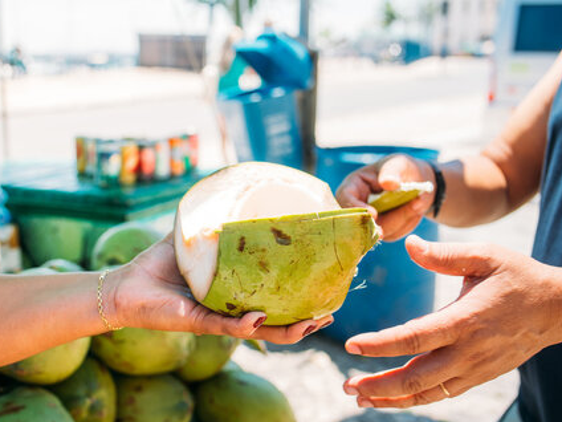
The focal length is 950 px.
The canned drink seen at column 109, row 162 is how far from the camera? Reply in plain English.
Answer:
Depth: 2.51 meters.
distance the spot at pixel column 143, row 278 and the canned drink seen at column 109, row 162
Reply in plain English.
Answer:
Straight line: 1.14 meters.
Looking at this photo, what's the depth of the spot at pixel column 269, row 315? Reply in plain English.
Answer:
Looks like 1.37 meters.
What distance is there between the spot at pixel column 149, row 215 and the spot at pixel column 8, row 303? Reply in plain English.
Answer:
Around 1.10 meters.
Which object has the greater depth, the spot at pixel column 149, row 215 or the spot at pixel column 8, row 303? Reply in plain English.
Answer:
It would be the spot at pixel column 149, row 215.
